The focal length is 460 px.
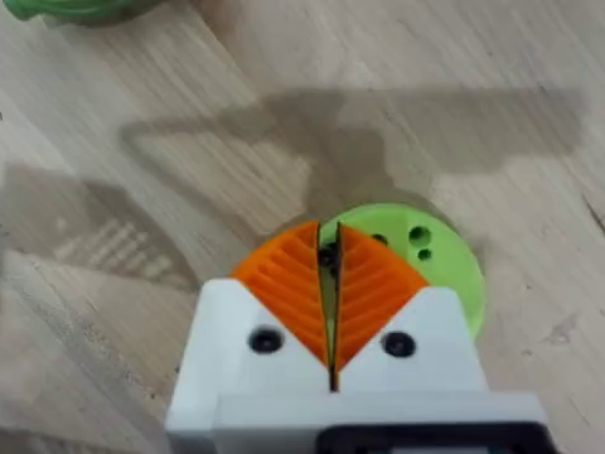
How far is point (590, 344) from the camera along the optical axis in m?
0.23

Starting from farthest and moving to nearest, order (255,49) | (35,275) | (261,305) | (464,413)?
(35,275)
(255,49)
(261,305)
(464,413)

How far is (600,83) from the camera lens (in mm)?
202

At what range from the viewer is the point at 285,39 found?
0.20 m

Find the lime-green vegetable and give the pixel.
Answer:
(424, 252)

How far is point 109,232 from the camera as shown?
22.2cm

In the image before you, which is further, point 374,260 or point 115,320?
point 115,320

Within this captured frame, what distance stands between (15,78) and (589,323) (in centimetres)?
29.4

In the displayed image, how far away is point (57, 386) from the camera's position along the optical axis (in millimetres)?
240

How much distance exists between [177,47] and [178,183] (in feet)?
0.20

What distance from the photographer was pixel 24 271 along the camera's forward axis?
0.23m

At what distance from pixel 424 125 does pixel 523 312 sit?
10.5 cm

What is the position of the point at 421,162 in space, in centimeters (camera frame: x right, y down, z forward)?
(5.5, -3.0, 21.2)

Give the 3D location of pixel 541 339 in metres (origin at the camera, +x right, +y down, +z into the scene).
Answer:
(0.120, 0.057, 0.228)

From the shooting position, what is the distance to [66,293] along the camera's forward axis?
9.02 inches

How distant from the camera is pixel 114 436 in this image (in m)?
0.24

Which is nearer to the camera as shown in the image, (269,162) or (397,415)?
(397,415)

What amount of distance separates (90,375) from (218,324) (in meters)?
0.13
